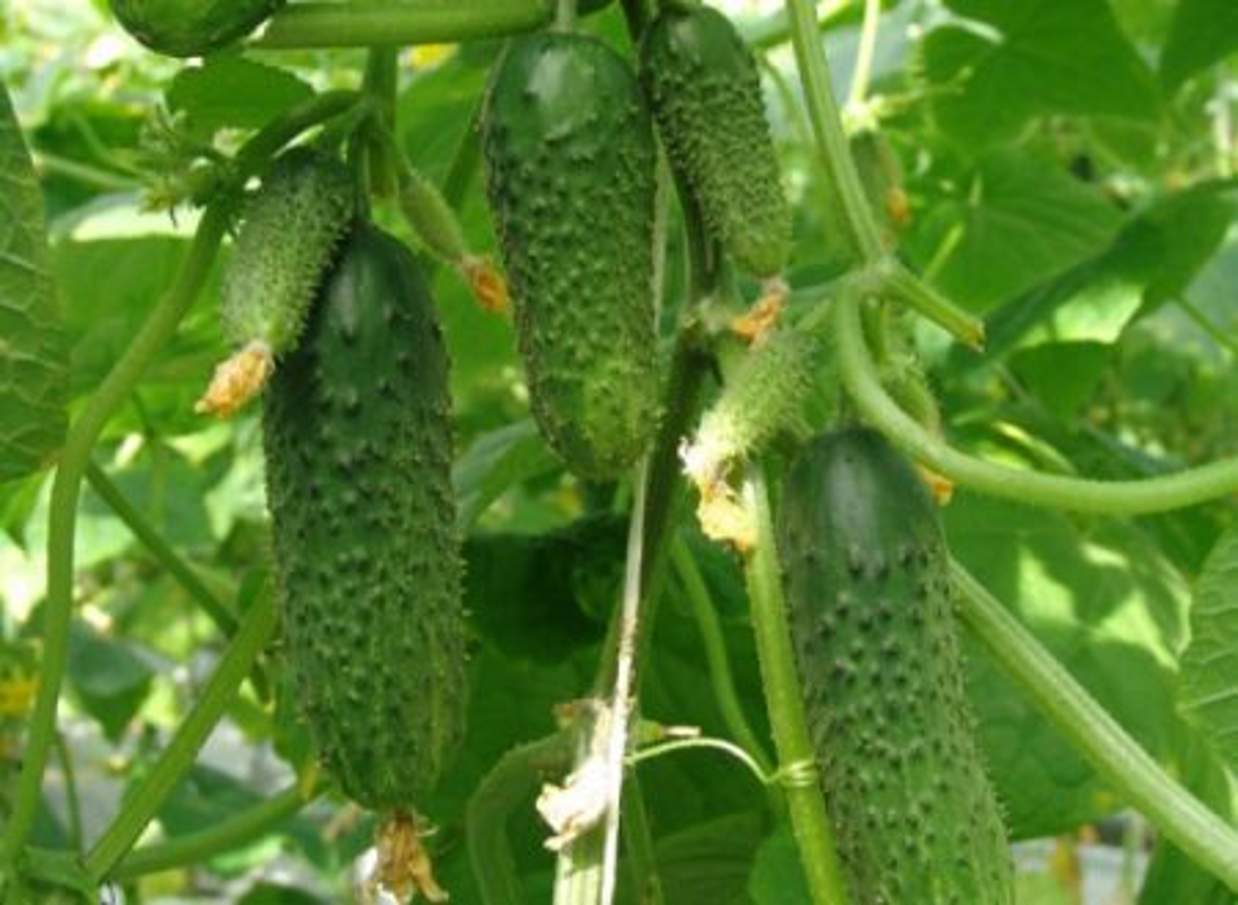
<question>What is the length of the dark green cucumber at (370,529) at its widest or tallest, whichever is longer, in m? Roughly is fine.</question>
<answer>0.11</answer>
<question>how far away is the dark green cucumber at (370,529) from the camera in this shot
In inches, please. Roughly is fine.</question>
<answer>27</answer>
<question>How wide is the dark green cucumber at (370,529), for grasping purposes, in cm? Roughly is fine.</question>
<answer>3</answer>
